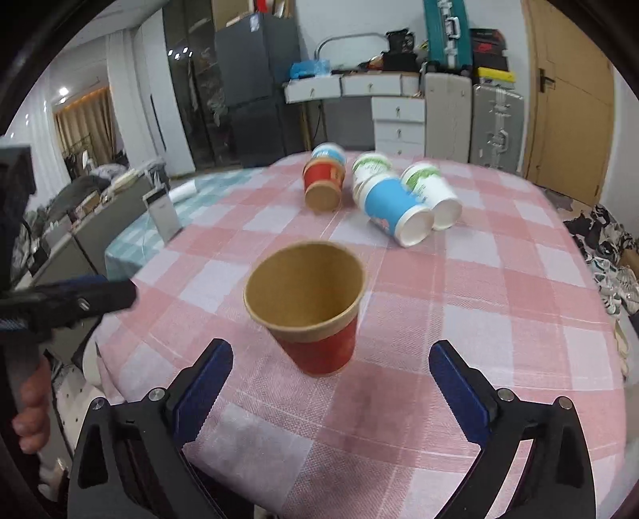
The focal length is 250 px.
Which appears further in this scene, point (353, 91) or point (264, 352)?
point (353, 91)

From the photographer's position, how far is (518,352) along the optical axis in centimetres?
16.4

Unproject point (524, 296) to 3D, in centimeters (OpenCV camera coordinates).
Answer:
(21.4, 2.3, 20.7)

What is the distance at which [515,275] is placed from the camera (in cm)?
23.0

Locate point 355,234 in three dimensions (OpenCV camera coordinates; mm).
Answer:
(33, -53, 317)

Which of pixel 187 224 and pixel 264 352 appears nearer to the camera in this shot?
pixel 264 352

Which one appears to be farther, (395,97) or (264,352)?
(395,97)

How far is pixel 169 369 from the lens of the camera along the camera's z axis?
0.630ft

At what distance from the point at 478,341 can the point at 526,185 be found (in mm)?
495

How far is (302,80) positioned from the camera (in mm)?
1295

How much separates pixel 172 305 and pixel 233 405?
161mm

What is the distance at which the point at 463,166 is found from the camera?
50.3 centimetres

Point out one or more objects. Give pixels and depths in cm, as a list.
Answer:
- red cup (316, 315): 20.1 cm
- pink checked tablecloth (499, 319): 19.3 cm

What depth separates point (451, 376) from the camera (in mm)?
86

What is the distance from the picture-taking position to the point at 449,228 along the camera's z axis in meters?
0.31

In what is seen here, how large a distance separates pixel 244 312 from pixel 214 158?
8.362 ft

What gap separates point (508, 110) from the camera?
92.0 centimetres

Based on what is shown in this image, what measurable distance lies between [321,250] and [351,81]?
1.64m
